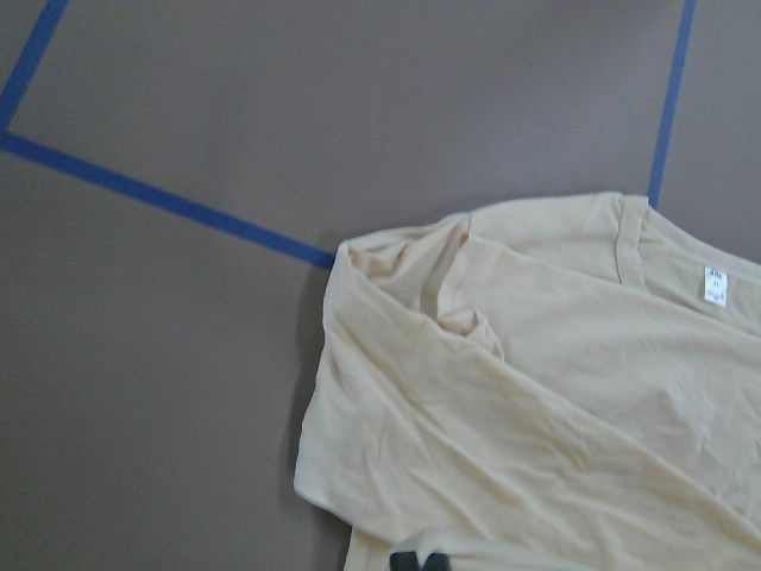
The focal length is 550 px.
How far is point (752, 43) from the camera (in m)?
0.449
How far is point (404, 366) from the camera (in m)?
0.331
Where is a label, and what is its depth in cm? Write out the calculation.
Position in the image: (717, 280)
Edge pixels: (715, 303), (717, 270)
Span in the image = √((717 - 715)² + (303 - 270)²) = 33 px
Real span ≈ 2.5 cm
Depth = focal length · real span / span in the image = 550 · 2.5 / 33 = 41.7 cm
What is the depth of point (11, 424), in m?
0.275
